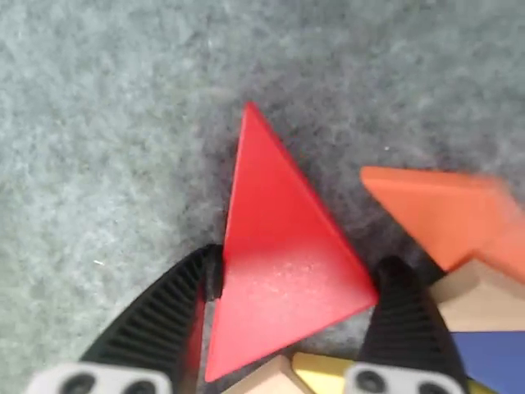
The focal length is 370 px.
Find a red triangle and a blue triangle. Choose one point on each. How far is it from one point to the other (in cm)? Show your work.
Red triangle: at (296, 279), depth ≈ 11.7 cm
Blue triangle: at (493, 356), depth ≈ 11.8 cm
Difference across the image ≈ 6.8 cm
Depth difference = 11.8 - 11.7 = 0.1 cm
Straight-line distance = sqrt(difference across the image^2 + depth difference^2) = sqrt(6.8^2 + 0.1^2) = 6.8 cm
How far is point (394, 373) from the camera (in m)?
0.075
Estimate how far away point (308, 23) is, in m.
0.106
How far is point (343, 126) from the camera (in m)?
0.115
